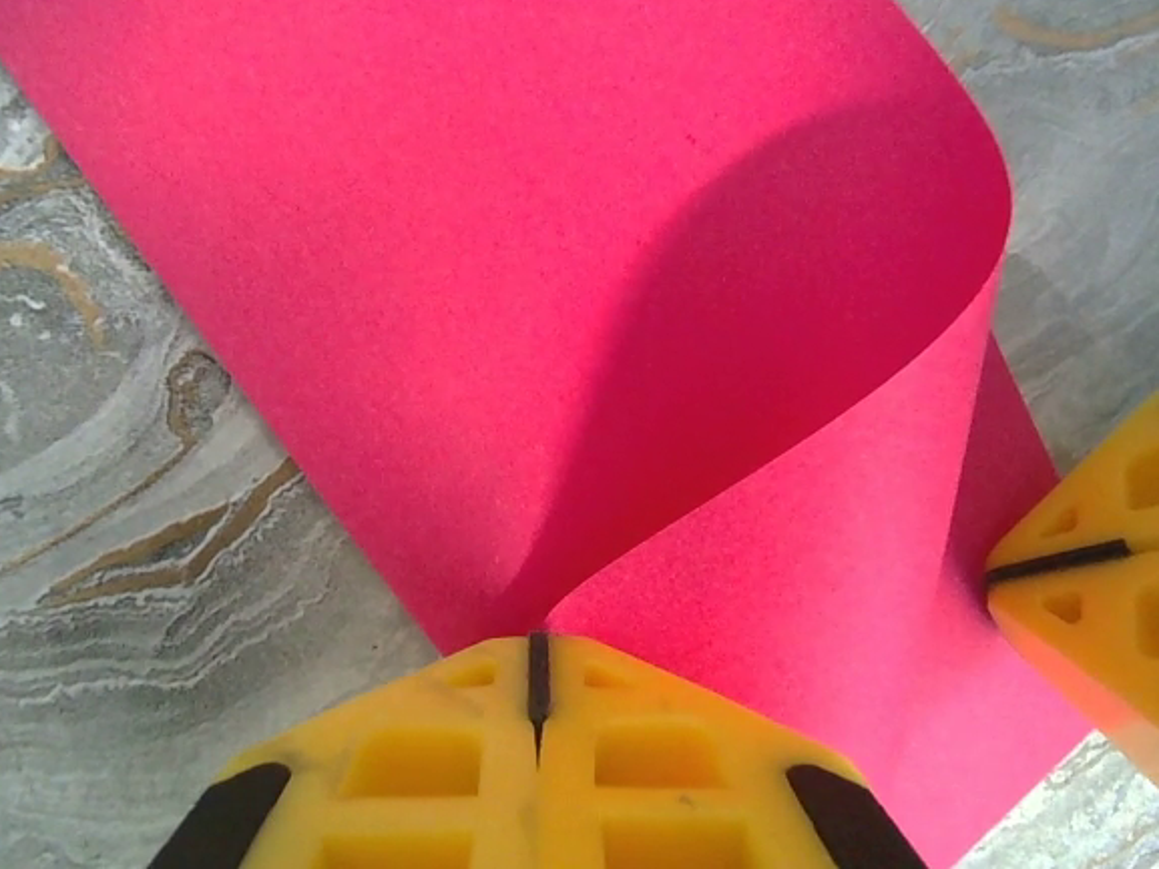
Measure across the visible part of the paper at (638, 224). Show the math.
Real span ≈ 10.2 cm
Edge pixels: (306, 470), (910, 24)
Span in pixels = √((910 - 306)² + (470 - 24)²) = 751 px
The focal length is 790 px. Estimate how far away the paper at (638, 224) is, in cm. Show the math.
Distance from the camera = focal length · real span / span in pixels = 790 · 10.2 / 751 = 10.7 cm
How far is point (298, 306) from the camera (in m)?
0.09
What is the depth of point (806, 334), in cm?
11.0
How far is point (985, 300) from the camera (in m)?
0.12
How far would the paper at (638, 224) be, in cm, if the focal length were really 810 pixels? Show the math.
Distance from the camera = focal length · real span / span in pixels = 810 · 10.2 / 751 = 11.0 cm
